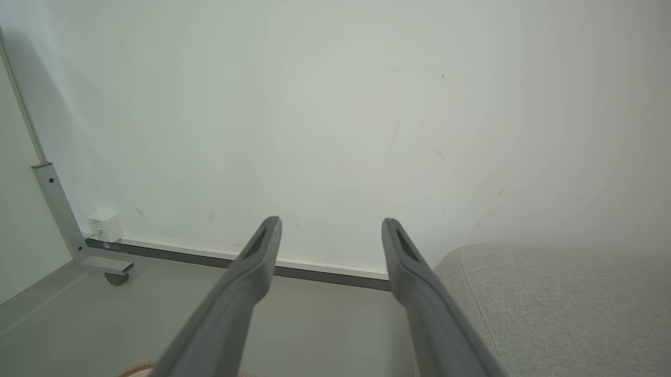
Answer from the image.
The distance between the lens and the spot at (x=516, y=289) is 0.319 metres.
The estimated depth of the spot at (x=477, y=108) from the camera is 0.539 metres.
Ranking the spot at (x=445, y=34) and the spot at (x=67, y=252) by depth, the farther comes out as the spot at (x=67, y=252).
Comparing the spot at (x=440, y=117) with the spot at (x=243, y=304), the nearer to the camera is the spot at (x=243, y=304).
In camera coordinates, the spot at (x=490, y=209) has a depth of 0.628 metres.
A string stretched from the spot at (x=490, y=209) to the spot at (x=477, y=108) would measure 0.248 metres.
